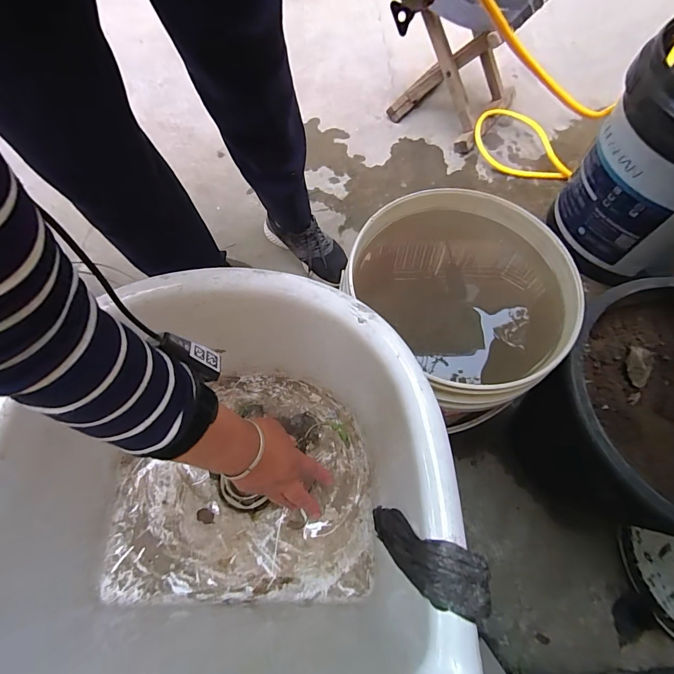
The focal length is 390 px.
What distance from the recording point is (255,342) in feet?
1.696

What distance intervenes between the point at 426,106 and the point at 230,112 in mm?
777

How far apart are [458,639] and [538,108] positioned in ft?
4.715

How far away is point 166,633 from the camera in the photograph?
19.06 inches

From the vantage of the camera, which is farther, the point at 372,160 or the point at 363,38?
the point at 363,38

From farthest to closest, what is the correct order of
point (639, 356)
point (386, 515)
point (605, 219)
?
1. point (605, 219)
2. point (639, 356)
3. point (386, 515)

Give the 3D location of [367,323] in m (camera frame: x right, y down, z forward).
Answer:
(0.031, -0.014, 0.414)

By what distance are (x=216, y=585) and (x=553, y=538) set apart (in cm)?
57.4

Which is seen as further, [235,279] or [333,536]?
[333,536]

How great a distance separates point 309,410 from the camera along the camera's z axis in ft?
1.978

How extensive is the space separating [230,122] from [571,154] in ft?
3.587

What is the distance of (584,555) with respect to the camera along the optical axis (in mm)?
665

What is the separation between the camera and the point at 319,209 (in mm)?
1043

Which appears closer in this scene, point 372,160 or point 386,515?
point 386,515

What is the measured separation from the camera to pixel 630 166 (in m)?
0.730

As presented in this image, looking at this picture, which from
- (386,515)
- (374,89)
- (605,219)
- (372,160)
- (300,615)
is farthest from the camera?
(374,89)

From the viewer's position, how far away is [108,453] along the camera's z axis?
20.59 inches

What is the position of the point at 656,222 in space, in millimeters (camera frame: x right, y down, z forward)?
(613, -220, 764)

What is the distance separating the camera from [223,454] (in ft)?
1.185

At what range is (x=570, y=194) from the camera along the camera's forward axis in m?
0.907

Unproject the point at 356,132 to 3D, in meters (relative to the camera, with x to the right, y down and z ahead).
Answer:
(0.056, -0.615, 1.172)

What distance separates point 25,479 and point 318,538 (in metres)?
0.352

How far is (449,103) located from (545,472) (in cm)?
103.2
